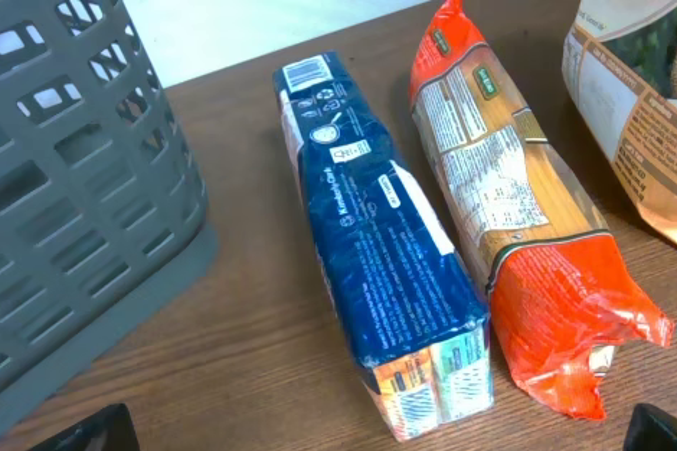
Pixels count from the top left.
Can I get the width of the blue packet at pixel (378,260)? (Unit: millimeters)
57mm
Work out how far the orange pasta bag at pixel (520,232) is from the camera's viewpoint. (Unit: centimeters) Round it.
23cm
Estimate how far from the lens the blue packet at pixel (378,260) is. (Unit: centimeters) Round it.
20cm
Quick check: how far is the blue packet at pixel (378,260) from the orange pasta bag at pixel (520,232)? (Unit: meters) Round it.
0.07m
